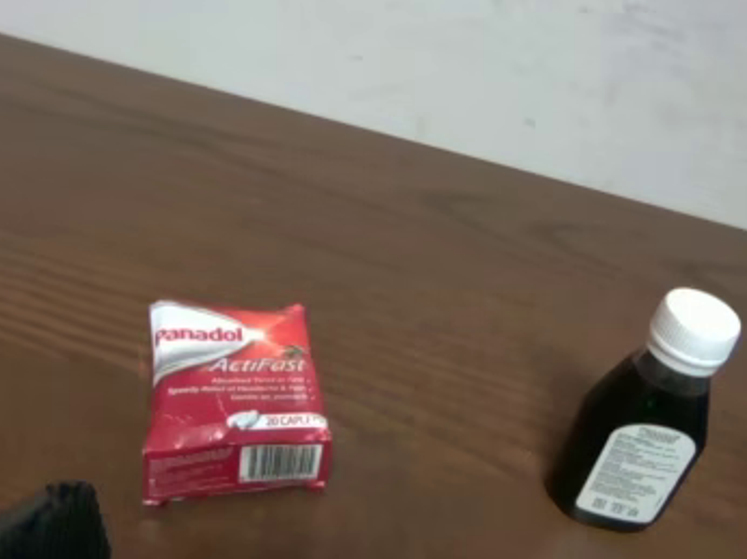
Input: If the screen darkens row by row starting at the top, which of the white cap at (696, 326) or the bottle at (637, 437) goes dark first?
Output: the white cap
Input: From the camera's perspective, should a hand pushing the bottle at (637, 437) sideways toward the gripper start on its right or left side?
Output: right
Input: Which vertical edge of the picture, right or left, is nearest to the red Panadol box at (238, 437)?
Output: left
